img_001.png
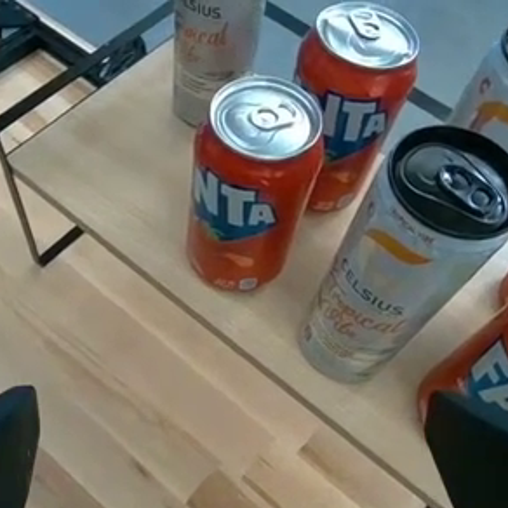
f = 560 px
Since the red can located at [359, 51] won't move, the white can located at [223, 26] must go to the right in the image to meet it.
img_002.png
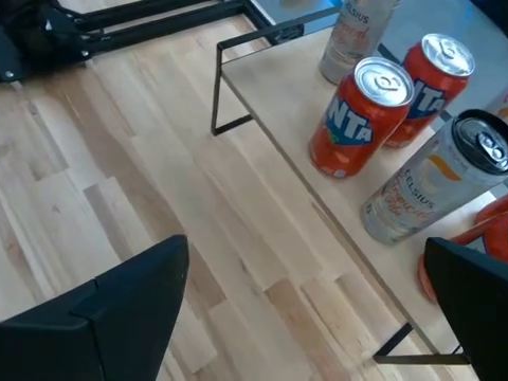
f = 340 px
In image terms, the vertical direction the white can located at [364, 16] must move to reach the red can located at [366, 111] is down.
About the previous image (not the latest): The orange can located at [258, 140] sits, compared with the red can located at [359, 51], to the left in the photo.
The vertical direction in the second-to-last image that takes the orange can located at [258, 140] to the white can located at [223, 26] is up.
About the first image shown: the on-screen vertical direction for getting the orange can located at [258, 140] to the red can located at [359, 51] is up
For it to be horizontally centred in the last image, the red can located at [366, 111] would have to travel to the left.
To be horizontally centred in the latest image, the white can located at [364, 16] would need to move left.
